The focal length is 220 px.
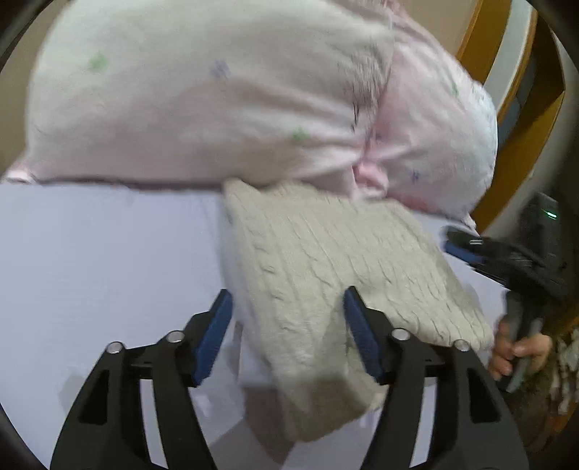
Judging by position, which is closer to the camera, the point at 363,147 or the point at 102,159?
the point at 102,159

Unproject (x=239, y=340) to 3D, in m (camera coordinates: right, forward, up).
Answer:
(-0.034, 0.148, -0.072)

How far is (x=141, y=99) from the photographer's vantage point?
5.96 inches

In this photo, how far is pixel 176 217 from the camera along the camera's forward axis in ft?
0.668

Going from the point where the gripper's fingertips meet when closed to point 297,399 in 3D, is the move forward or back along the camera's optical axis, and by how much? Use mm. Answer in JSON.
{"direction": "back", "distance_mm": 35}

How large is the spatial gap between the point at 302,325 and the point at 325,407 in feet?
0.166

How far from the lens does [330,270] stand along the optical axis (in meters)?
0.150

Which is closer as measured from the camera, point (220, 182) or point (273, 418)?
point (273, 418)

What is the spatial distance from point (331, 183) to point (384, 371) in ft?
0.901

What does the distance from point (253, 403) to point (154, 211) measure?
0.195m

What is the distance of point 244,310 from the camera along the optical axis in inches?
6.32

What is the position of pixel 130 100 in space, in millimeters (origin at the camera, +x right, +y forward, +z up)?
(-154, 147, 137)

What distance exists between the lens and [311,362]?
0.108m

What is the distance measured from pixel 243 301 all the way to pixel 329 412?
10.3 centimetres

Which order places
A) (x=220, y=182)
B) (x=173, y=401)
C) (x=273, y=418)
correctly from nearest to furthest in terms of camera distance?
1. (x=173, y=401)
2. (x=273, y=418)
3. (x=220, y=182)

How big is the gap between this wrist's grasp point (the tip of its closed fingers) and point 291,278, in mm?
13

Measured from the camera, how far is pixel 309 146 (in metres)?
0.260

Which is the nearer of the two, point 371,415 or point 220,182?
point 371,415

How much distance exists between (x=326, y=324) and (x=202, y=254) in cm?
12.3

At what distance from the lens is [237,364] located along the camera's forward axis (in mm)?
135

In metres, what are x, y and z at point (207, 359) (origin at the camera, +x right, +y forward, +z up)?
(-0.031, 0.075, -0.047)

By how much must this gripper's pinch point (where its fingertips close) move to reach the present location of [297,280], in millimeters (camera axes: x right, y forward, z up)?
(7, 7, 10)

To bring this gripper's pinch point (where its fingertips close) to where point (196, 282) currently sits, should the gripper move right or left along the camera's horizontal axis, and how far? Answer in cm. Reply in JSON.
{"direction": "left", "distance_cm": 7.2}

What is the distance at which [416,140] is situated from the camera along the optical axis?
305mm

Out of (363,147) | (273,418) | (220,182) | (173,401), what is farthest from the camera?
(363,147)

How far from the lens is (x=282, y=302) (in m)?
0.126

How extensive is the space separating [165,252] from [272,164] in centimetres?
16.0
